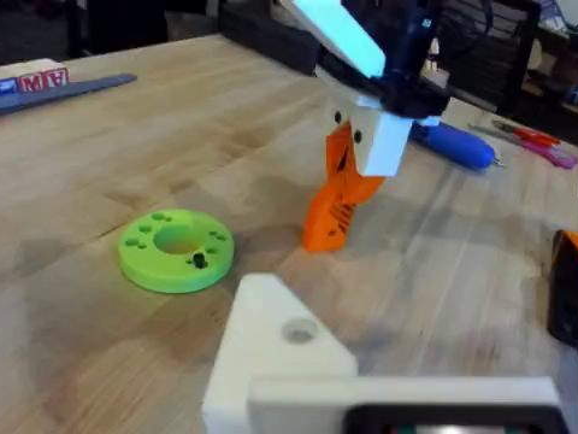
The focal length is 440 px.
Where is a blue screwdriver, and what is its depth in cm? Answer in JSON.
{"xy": [455, 142], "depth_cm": 64.7}
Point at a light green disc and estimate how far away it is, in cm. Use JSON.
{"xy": [176, 250], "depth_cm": 37.6}
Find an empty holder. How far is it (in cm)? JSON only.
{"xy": [281, 350], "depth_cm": 11.0}
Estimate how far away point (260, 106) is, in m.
0.653
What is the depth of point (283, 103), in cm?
68.7
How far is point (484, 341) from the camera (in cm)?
38.6
